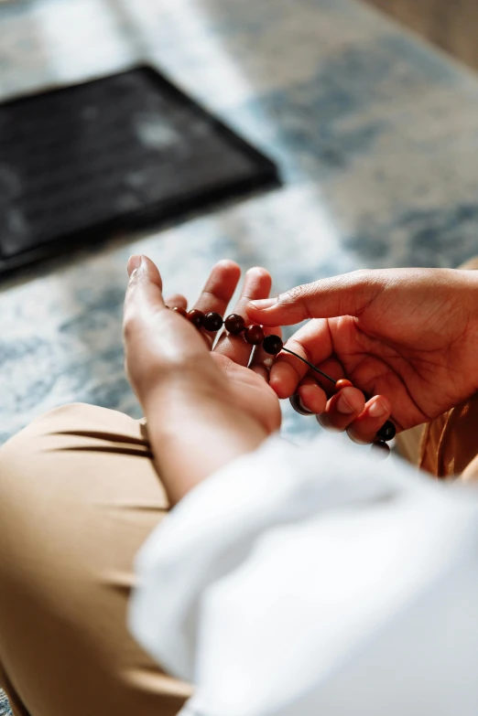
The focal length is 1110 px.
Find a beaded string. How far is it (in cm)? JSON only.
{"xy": [274, 350], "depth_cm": 65.5}
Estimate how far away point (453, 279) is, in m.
0.63
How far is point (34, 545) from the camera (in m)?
0.51
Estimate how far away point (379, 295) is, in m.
0.64
